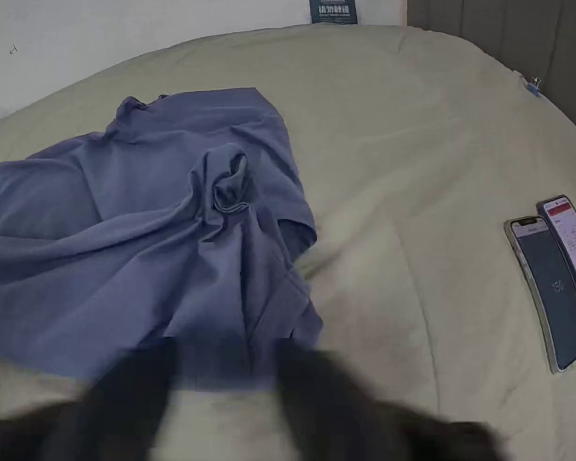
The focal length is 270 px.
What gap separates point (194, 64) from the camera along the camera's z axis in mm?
489

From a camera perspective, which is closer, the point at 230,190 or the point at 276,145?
the point at 230,190

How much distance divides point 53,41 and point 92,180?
40.71 inches

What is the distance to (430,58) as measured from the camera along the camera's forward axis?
43.8 centimetres

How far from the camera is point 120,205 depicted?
0.182m

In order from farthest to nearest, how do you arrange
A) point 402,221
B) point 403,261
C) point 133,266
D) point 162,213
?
point 402,221, point 403,261, point 162,213, point 133,266

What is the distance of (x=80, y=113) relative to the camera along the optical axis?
15.79 inches

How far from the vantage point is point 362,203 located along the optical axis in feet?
0.723

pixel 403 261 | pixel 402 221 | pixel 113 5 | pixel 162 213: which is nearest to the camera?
pixel 162 213

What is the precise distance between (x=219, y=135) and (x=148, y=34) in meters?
0.873

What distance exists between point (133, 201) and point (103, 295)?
0.274ft

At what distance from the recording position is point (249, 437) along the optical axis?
4.83 inches

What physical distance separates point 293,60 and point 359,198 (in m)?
0.366

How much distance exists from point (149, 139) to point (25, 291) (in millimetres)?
182

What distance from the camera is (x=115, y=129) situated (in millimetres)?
234

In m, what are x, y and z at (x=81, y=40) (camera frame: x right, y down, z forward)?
(-0.722, -0.734, 0.606)

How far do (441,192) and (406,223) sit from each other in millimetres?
59

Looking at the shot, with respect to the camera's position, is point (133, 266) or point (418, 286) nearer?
point (133, 266)

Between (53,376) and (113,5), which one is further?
(113,5)

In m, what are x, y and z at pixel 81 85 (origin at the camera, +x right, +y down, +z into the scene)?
(-0.645, -0.487, 0.594)

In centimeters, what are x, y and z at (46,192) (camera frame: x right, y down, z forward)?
(-23.9, -3.9, 18.8)

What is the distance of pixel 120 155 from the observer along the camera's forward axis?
0.718 feet

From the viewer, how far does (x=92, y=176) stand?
0.662ft
